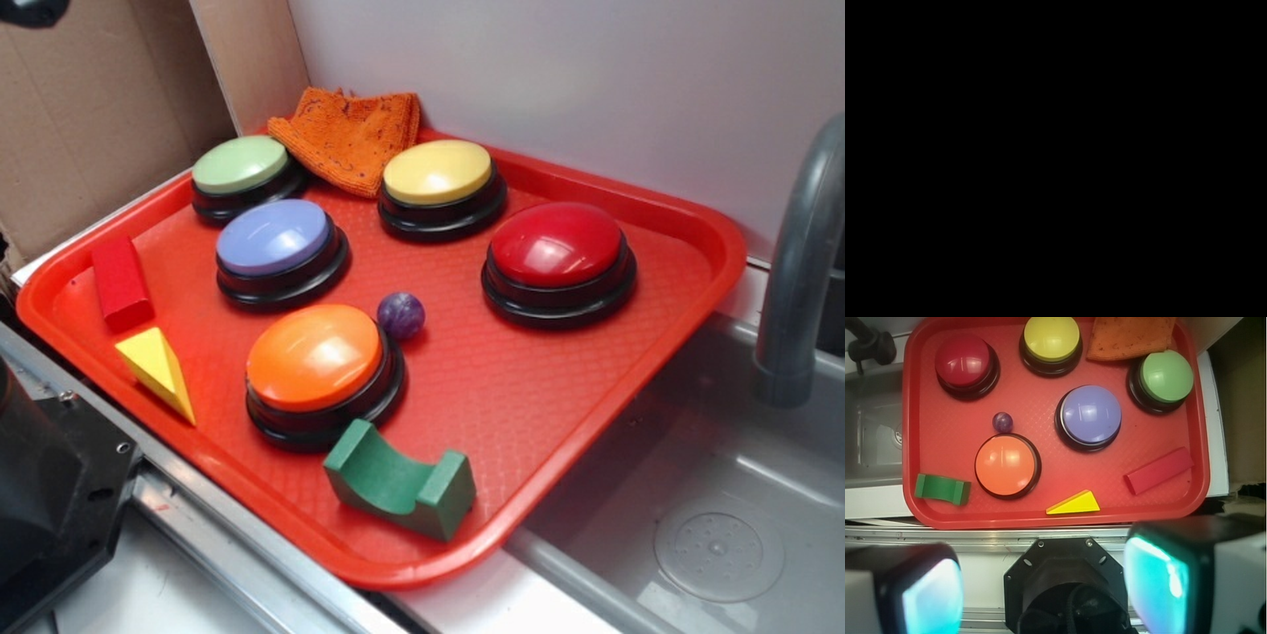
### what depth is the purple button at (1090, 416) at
About 0.260 metres from the camera.

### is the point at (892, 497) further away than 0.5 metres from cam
no

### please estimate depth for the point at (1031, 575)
0.252 metres.

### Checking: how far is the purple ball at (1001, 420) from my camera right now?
0.267 metres or so.

